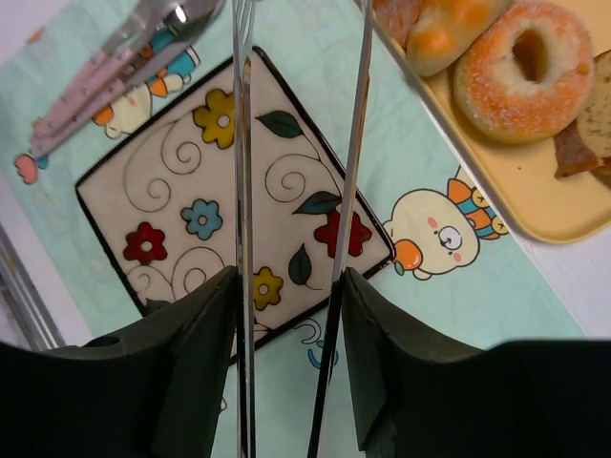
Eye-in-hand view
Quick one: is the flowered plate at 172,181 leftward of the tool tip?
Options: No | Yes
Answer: Yes
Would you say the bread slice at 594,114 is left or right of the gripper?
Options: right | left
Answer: right
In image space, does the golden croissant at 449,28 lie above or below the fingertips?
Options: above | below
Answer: above
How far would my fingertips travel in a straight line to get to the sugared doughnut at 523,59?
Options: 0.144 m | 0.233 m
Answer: 0.233 m
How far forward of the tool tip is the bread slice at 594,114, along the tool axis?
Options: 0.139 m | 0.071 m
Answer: 0.139 m
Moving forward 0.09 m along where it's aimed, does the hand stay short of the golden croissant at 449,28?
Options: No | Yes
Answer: Yes
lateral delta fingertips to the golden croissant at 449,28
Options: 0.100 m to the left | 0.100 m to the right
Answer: 0.100 m to the right
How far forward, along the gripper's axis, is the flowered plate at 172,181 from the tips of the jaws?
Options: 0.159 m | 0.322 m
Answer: 0.159 m
